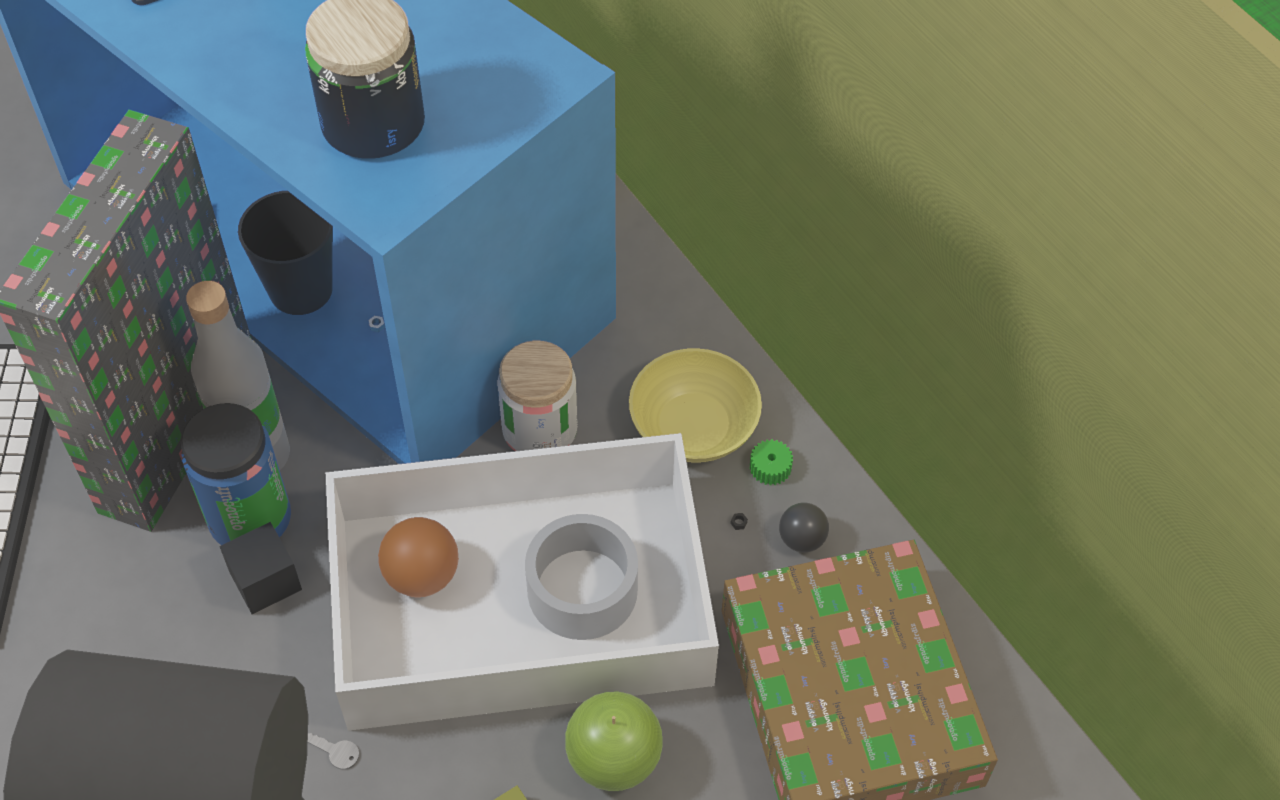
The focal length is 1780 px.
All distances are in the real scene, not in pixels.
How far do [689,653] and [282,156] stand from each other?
1.631 feet

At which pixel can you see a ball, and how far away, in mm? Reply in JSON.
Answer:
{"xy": [418, 557], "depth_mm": 1456}

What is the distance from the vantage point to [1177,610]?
71.30 inches

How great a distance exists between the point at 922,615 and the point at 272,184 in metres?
0.764

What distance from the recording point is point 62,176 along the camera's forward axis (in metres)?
1.745

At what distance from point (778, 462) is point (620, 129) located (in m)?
1.046

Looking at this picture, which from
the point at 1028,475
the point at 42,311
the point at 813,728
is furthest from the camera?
the point at 1028,475

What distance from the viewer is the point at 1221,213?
4.799ft

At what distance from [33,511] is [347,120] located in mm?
498

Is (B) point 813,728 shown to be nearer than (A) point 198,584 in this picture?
Yes

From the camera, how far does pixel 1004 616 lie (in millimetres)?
2165

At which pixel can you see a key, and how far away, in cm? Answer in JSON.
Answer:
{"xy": [337, 751], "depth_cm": 142.9}

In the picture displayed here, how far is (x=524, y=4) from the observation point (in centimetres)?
260.1

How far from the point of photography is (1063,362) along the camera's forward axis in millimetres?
1780

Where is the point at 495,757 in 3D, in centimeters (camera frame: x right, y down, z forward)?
(-11.6, 28.7, 143.0)

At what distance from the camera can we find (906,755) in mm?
1374

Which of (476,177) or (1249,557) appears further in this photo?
(1249,557)

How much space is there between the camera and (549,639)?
1.485 meters

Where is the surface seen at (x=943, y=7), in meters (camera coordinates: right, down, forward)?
(0.285, -0.368, 1.672)
